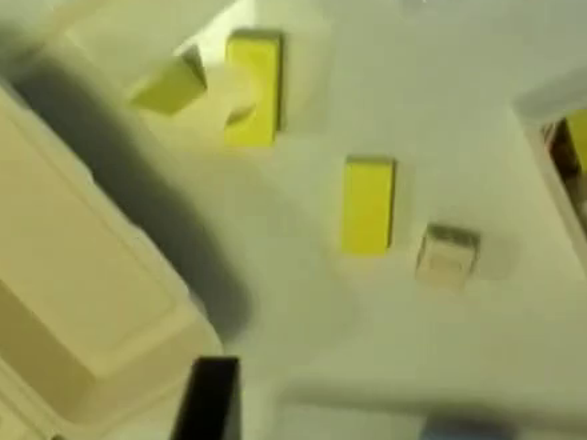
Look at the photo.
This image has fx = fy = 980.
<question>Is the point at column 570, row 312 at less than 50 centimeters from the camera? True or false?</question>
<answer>False</answer>
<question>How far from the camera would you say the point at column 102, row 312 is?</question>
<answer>64.0 centimeters</answer>
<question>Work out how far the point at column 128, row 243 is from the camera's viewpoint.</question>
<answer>61.5 centimeters</answer>
